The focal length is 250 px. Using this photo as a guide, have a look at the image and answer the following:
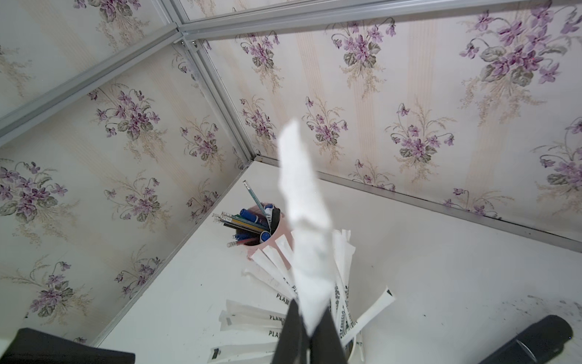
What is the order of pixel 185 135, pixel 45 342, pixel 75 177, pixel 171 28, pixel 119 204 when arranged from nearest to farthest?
1. pixel 45 342
2. pixel 75 177
3. pixel 171 28
4. pixel 119 204
5. pixel 185 135

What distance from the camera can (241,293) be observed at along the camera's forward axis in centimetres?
53.5

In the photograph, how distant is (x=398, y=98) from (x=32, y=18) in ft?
2.113

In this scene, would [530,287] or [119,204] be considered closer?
[530,287]

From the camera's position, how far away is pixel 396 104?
0.447m

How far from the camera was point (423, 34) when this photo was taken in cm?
34.8

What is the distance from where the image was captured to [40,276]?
531mm

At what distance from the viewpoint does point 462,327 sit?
0.377 metres

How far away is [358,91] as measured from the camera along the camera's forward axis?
0.473 metres

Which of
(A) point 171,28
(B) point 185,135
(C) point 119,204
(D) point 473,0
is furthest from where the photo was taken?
(B) point 185,135

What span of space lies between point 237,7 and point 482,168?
0.551 meters

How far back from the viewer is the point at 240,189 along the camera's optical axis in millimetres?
744

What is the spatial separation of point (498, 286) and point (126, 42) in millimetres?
829

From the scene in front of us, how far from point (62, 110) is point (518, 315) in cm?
85.0

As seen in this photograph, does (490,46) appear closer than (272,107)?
Yes

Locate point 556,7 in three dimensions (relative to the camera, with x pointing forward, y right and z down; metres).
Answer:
(0.255, 0.301, -0.184)

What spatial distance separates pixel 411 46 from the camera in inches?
14.51

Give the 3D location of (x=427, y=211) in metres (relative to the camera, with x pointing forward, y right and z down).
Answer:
(0.516, 0.292, 0.057)

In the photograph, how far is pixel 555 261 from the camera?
0.389m

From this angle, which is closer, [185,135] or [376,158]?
[376,158]

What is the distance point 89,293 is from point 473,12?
88.1 cm

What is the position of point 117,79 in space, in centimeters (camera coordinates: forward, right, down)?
(54.3, -37.1, -20.6)

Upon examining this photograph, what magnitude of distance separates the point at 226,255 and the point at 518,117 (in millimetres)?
613
